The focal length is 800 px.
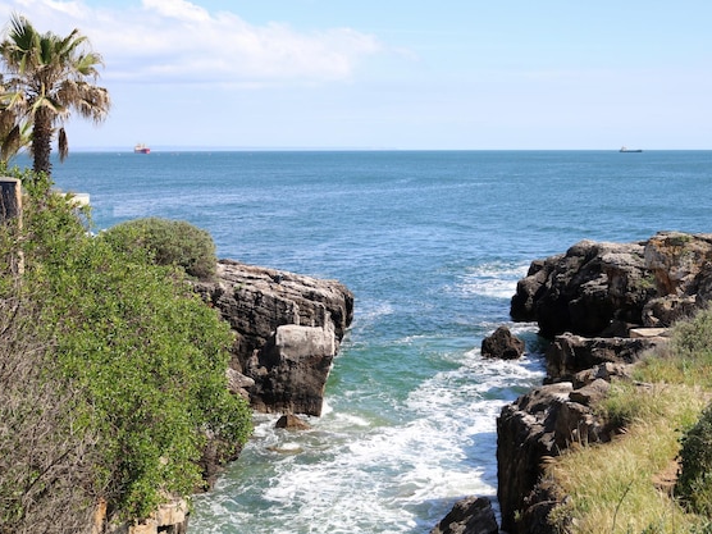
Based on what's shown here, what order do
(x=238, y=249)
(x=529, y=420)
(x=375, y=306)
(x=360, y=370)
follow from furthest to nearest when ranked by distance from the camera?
(x=238, y=249)
(x=375, y=306)
(x=360, y=370)
(x=529, y=420)

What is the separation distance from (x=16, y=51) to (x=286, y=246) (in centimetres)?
4167

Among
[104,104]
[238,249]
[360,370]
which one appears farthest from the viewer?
[238,249]

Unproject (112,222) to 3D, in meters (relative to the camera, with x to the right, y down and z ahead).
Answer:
(-22.98, -4.22, 75.80)

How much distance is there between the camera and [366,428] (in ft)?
83.4

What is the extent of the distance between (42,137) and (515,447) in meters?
17.6

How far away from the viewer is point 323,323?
31.4 meters

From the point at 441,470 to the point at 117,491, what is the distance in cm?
1092

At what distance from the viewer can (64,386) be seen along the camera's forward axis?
41.1 ft

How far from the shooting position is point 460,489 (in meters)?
20.3

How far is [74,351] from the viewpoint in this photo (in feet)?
44.1

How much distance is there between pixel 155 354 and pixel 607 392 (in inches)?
357

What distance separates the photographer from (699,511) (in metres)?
11.0

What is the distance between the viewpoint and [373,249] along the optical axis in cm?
6667

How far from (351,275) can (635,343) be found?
101 feet

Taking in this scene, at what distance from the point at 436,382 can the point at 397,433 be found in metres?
5.98

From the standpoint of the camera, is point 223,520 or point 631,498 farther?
point 223,520

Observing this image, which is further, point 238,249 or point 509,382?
point 238,249

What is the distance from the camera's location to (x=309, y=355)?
26.7 meters

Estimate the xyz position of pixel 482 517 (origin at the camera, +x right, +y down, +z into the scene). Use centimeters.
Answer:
(251, 499, 1591)

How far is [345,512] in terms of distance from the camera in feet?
63.4

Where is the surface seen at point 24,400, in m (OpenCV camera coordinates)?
(-4.36, 1.76, 10.62)

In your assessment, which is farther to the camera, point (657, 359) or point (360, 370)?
point (360, 370)
